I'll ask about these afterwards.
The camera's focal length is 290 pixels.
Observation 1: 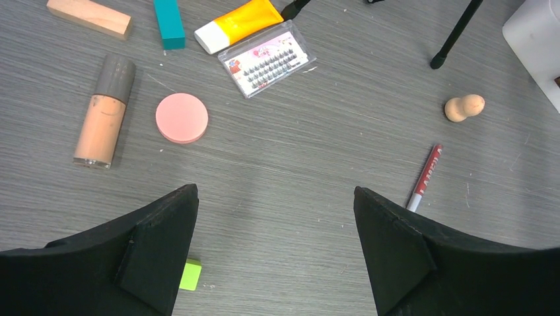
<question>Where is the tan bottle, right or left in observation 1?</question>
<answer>left</answer>
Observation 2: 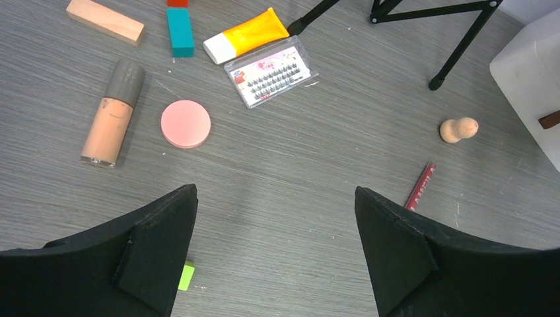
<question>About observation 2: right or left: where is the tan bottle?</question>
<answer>left</answer>
